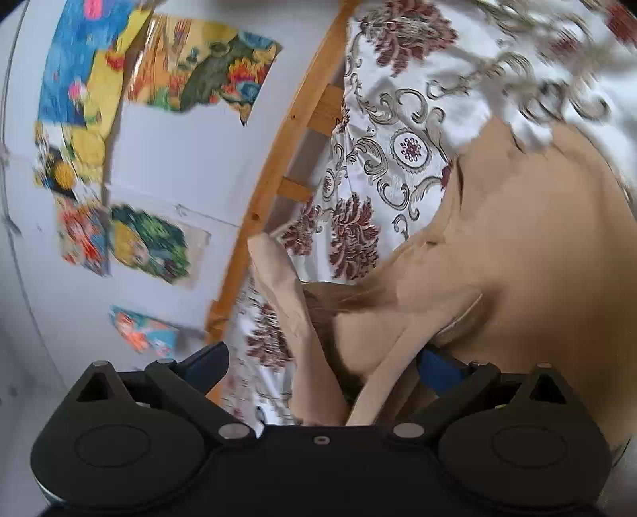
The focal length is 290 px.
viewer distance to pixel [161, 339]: 97.5cm
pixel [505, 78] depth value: 22.0cm
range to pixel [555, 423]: 4.6cm
